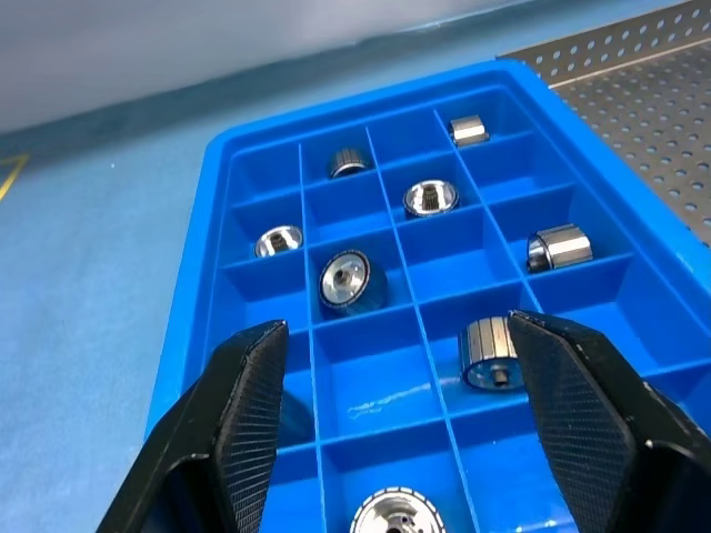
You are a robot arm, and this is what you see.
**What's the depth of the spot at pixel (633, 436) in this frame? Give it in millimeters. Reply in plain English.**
The depth is 61 mm.

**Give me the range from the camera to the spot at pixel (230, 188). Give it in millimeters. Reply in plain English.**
Roughly 284 mm.

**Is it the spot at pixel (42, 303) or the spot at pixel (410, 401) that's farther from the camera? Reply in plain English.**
The farther one is the spot at pixel (42, 303).

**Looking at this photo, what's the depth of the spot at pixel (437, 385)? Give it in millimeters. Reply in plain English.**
It's 187 mm away.

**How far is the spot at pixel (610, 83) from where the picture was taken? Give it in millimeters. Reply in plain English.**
Around 375 mm.

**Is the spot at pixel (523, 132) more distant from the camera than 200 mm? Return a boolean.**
true

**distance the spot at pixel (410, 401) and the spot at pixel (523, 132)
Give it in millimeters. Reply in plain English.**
It comes to 181 mm.

